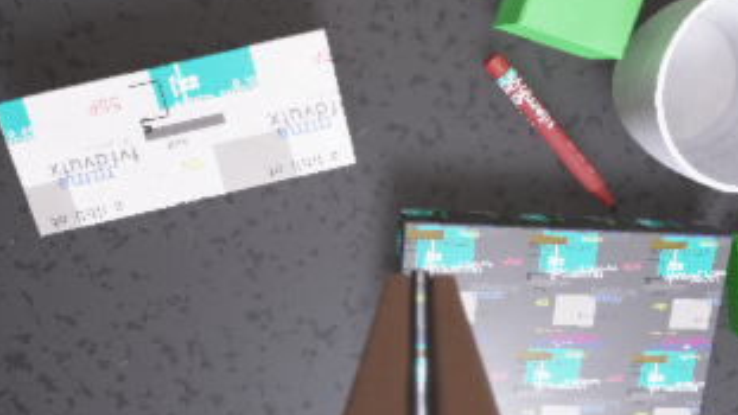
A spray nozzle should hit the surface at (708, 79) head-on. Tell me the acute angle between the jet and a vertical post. 0 deg
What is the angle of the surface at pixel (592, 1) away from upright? 90 deg
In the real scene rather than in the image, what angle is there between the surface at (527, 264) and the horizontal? 0 deg
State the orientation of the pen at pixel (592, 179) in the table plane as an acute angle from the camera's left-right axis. 48 deg
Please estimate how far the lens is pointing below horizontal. 77 deg
